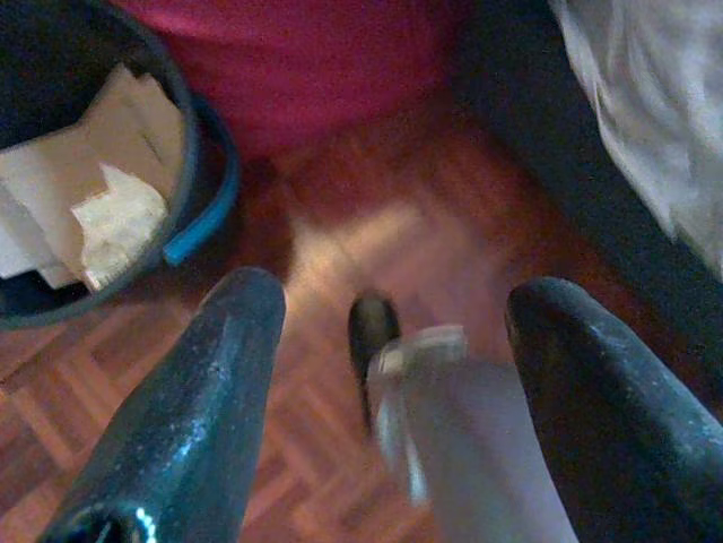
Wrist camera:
How far does the spot at pixel x=26, y=242 lie from the point of view of this shot?
A) 0.249 meters
B) 0.476 meters
C) 0.130 meters

B) 0.476 meters

How far does the wood floor at x=340, y=260 lie from the point of view of this shot?
A) 1.357 meters
B) 0.640 meters

B) 0.640 meters

How far does the spot at pixel x=77, y=397 lie from the point of view of this shot?
A) 0.618 meters
B) 0.315 meters
C) 2.376 meters
D) 1.211 meters

A) 0.618 meters

How far does the spot at pixel x=353, y=189 lie from the point of view of this shot?
A) 0.649 meters
B) 0.316 meters

A) 0.649 meters

